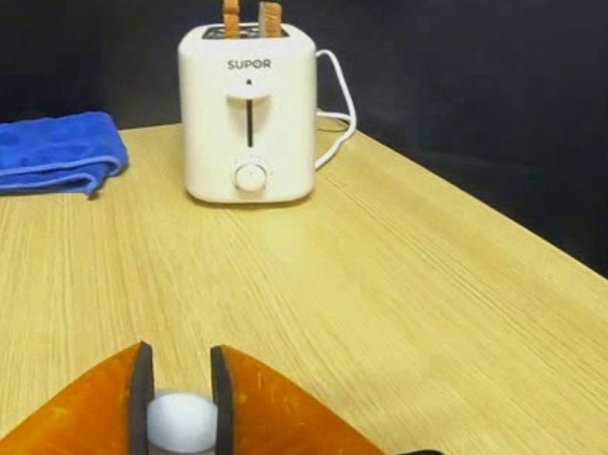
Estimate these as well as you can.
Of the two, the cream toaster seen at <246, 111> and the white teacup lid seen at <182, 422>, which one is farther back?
the cream toaster
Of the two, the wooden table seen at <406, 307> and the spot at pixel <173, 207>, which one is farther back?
the spot at pixel <173, 207>
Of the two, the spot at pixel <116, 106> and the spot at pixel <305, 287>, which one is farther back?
the spot at pixel <116, 106>
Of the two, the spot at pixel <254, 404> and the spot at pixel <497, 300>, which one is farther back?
the spot at pixel <497, 300>
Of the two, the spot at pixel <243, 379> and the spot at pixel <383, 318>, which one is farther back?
the spot at pixel <383, 318>
